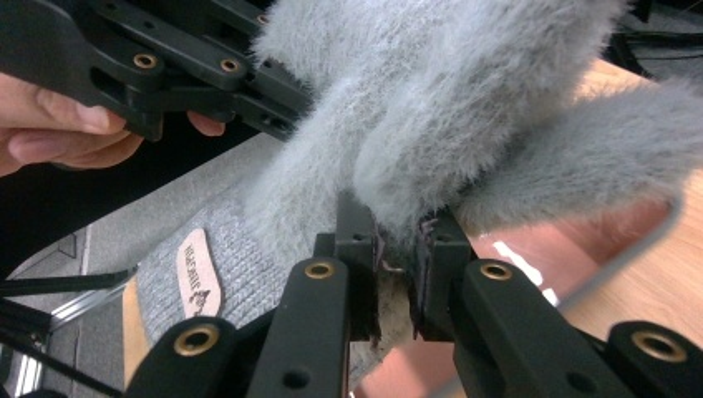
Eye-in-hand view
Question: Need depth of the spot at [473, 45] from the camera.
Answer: 7.7 cm.

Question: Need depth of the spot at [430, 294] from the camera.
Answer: 8.0 cm.

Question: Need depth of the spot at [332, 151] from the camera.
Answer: 9.6 cm.

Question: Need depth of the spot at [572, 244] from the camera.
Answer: 29.2 cm.

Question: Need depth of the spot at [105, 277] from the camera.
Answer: 123.4 cm.

